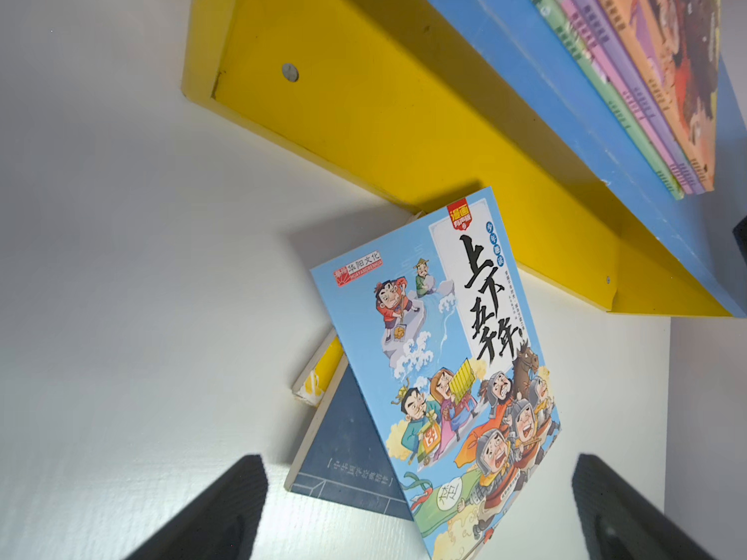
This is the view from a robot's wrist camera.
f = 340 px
Where along the depth axis is the orange cover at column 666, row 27, counting from the camera? [centimetres] 14.8 cm.
Where along the depth axis is the light blue book at column 423, row 295, counting from the camera? [centimetres] 22.9 cm.
Which way should you move, and how far in each direction, so you point directly at the orange cover? [centimetres] Right: 11.1 cm; up: 11.6 cm.
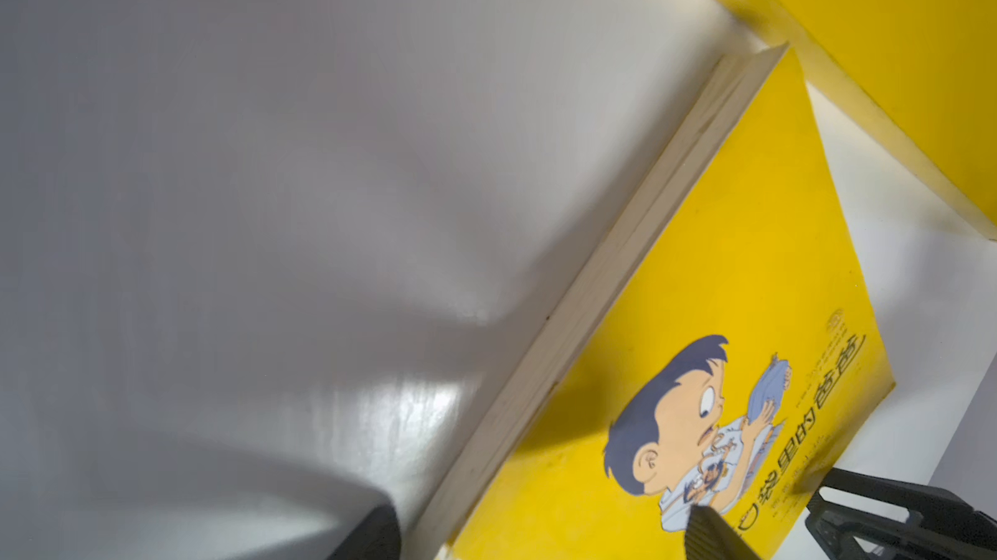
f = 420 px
Where along the depth axis is the yellow book at column 700, row 380, counting from the camera? [centimetres] 12.5 cm.
Which way should you move, and how far in each direction, so you point directly at the yellow book at column 700, row 380? [centimetres] Right: 4.8 cm; up: 1.0 cm.
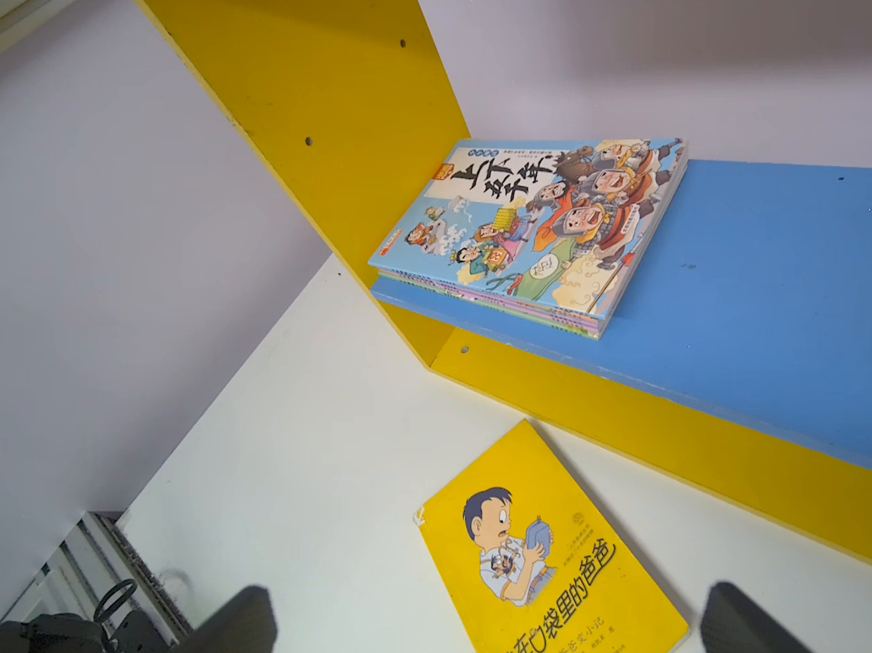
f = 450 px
Where along the depth axis is the yellow book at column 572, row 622, counting from the camera? [centimetres] 34.8 cm.
Which way should you move, and how far in each direction, so you point directly at the yellow book? [centimetres] Right: 6.9 cm; down: 24.0 cm.
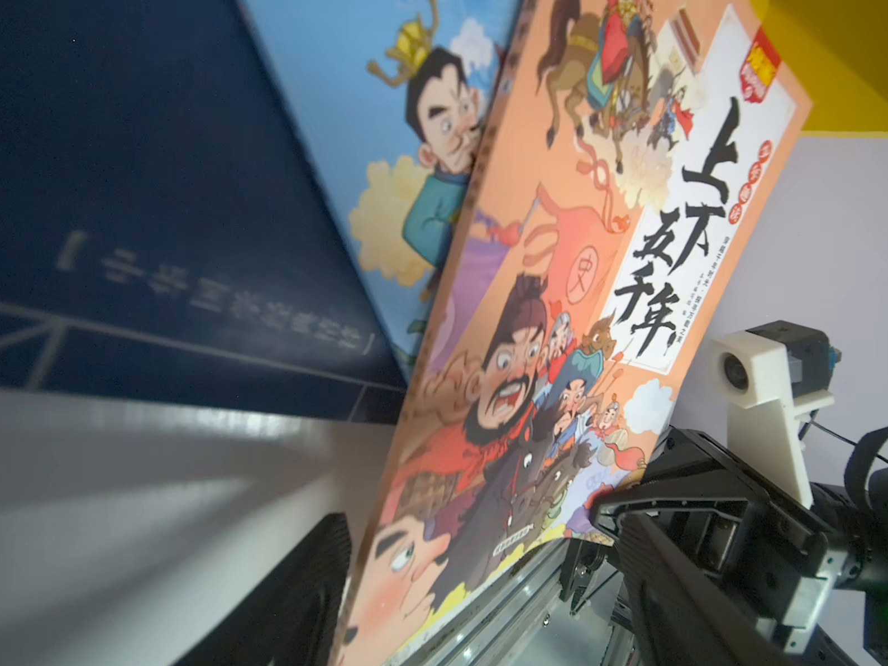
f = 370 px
Where along the depth axis is the orange book, counting from the camera? [centimetres] 10.9 cm.
Which way should you move, and how far in each direction, so you point directly at the orange book? [centimetres] Right: 4.9 cm; up: 9.1 cm.
